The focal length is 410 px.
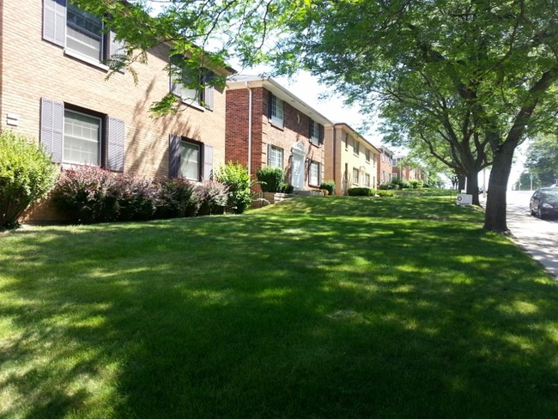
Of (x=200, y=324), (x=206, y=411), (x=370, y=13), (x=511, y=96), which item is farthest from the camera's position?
(x=511, y=96)

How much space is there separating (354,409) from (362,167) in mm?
38236

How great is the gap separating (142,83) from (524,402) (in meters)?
12.5

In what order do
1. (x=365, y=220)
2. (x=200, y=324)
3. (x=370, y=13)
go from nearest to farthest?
(x=200, y=324), (x=370, y=13), (x=365, y=220)

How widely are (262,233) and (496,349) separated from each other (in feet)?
20.1

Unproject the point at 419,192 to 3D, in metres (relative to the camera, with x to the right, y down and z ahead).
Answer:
(14.38, -1.72, 42.03)

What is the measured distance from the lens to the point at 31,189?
812 centimetres

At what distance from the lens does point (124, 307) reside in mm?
3928

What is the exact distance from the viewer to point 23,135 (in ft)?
29.2

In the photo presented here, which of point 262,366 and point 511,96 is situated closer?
point 262,366

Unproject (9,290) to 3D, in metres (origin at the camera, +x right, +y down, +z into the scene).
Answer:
(-2.92, 0.88, 4.46)

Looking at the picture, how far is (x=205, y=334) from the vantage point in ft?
10.9

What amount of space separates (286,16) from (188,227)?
5165 millimetres

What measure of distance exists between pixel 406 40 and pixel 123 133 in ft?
27.6

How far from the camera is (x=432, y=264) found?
623 centimetres

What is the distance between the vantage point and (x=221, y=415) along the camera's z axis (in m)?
2.34

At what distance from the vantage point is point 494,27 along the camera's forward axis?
5.95 metres

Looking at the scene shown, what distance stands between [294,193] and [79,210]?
13703 mm

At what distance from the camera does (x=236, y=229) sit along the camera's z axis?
9289 mm

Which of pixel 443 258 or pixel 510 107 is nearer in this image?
pixel 443 258

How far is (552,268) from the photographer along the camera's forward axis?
6.59 metres

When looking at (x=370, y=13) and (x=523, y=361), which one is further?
(x=370, y=13)

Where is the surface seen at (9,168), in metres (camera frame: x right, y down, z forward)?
(-5.01, -0.76, 7.61)
